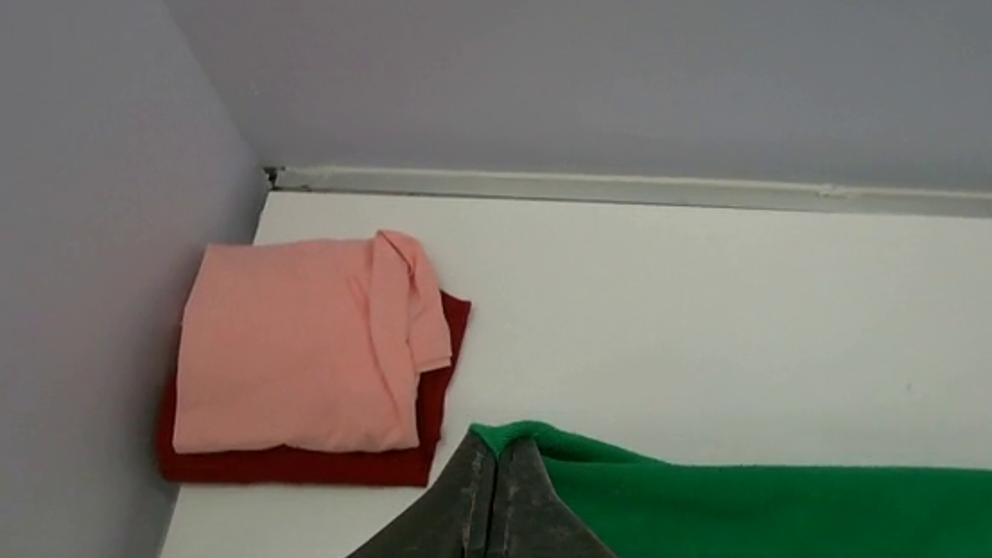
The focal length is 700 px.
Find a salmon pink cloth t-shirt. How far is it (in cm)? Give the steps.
Pixel: (309, 338)
Endpoints: (182, 341), (449, 341)
Apparent size = 449 - 182 = 267 px
Actual size ≈ 23.1 cm
Distance = focal length * actual size / apparent size = 700 * 23.1 / 267 = 60.6 cm
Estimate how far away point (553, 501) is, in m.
0.103
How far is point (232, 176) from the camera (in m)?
0.734
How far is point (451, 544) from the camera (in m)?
0.088
